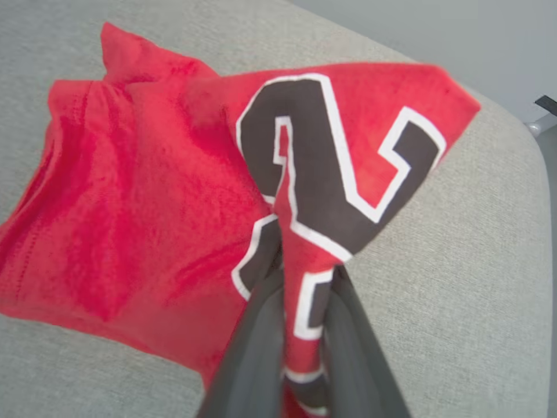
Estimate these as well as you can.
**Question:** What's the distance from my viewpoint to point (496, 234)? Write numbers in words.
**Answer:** Twenty-four centimetres

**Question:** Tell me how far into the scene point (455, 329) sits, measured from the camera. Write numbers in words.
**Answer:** Twenty-one centimetres

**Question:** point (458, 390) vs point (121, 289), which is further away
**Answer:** Point (458, 390)

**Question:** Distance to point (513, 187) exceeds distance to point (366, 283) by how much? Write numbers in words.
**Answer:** Six centimetres

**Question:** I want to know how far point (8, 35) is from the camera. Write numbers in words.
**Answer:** Twenty centimetres

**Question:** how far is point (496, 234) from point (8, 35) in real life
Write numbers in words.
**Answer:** Forty-one centimetres

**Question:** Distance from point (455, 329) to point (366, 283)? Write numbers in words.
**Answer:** Nine centimetres

